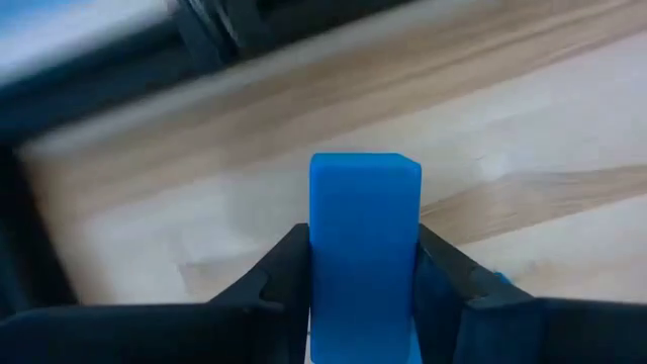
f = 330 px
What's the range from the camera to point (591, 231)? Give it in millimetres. 127
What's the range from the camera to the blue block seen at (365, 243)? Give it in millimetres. 86
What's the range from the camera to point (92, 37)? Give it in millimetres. 121
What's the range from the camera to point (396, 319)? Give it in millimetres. 88
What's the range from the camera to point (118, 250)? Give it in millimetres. 143
